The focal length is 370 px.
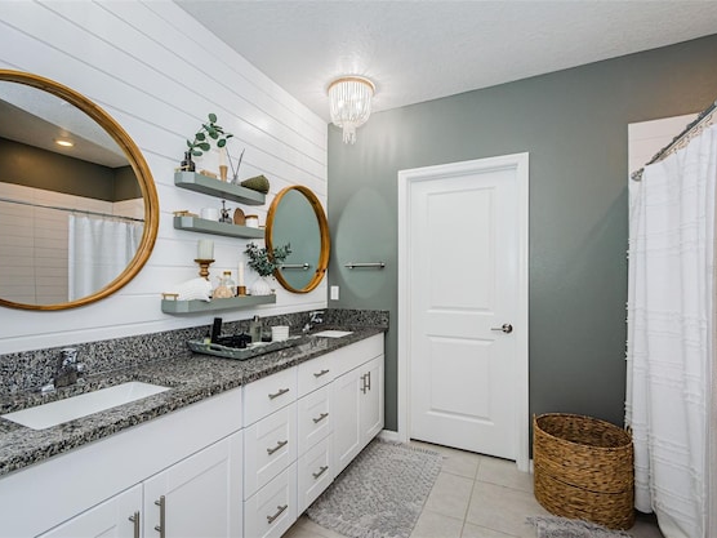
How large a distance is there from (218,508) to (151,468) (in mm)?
382

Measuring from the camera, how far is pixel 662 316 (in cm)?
192

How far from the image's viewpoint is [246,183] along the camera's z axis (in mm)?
2293

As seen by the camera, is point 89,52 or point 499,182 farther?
point 499,182

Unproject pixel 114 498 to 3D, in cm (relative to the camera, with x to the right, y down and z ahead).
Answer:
(-70, 65, 102)

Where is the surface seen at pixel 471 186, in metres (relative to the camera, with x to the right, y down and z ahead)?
(0.84, -0.62, 2.87)

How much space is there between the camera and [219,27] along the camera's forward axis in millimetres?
2050

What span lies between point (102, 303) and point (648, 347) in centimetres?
261

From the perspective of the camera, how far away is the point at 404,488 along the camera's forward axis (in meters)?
2.32

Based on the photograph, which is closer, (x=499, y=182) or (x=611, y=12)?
(x=611, y=12)

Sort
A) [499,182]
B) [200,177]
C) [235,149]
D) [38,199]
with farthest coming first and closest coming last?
[499,182], [235,149], [200,177], [38,199]

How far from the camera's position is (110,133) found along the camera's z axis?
1.55 m

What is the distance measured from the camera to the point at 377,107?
304 centimetres

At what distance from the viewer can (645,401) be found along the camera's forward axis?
2.06 meters

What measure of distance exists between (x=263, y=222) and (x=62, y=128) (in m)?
1.27

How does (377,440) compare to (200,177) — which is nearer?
(200,177)

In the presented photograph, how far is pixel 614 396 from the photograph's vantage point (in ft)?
7.96

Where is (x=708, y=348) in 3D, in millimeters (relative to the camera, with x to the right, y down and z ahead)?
(1469, 337, 1652)

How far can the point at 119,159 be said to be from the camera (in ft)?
5.23

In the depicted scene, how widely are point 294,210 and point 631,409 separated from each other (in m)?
2.48

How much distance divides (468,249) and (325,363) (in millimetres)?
1430

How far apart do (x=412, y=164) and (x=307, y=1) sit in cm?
141

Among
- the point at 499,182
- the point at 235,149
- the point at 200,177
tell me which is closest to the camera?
the point at 200,177
